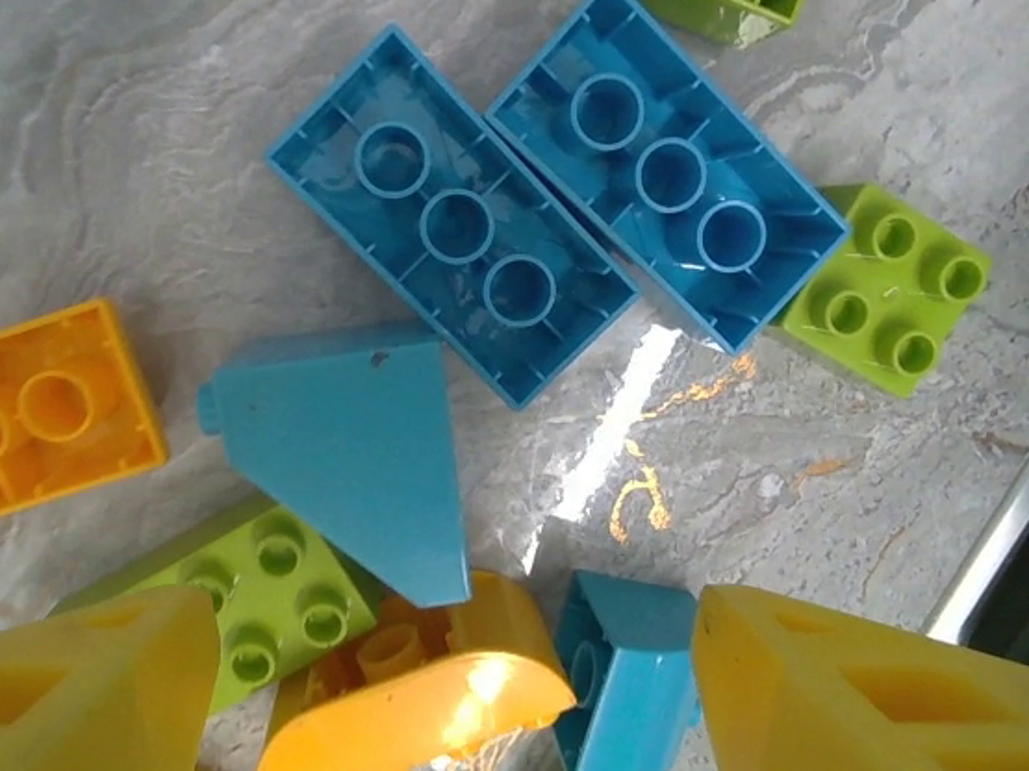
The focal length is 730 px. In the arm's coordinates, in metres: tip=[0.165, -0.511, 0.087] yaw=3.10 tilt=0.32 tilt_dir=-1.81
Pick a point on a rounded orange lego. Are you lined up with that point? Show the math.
Rounded orange lego: at (418, 712)
Spot straight below the gripper: (441, 523)
Offset right in the picture ≈ -0.004 m
Offset up in the picture ≈ -0.037 m
Picture right, in the arm's axes = (cos(yaw), sin(yaw)) = (cos(3.10), sin(3.10)) = (-0.999, 0.042)
Picture up, in the arm's axes = (-sin(yaw), cos(yaw)) = (-0.042, -0.999)
Move = offset right * picture right + offset up * picture up = -0.004 * (-0.999, 0.042) + (-0.037) * (-0.042, -0.999) = (0.006, 0.037) m
New position = tip + move = (0.165, -0.511) + (0.006, 0.037) = (0.171, -0.474) m
Length of the move = sqrt(0.006^2 + 0.037^2) = 0.037 m
Lined up (within 0.02 m)? 0.037 >= 0.02, so no
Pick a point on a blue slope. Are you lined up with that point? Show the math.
Blue slope: at (355, 462)
Spot straight below the gripper: (441, 523)
Offset right in the picture ≈ -0.015 m
Offset up in the picture ≈ 0.011 m
Picture right, in the arm's axes = (cos(yaw), sin(yaw)) = (cos(3.10), sin(3.10)) = (-0.999, 0.042)
Picture up, in the arm's axes = (-sin(yaw), cos(yaw)) = (-0.042, -0.999)
Move = offset right * picture right + offset up * picture up = -0.015 * (-0.999, 0.042) + 0.011 * (-0.042, -0.999) = (0.015, -0.012) m
New position = tip + move = (0.165, -0.511) + (0.015, -0.012) = (0.180, -0.523) m
Length of the move = sqrt(0.015^2 + (-0.012)^2) = 0.019 m
Lined up (within 0.02 m)? 0.019 < 0.02, so yes
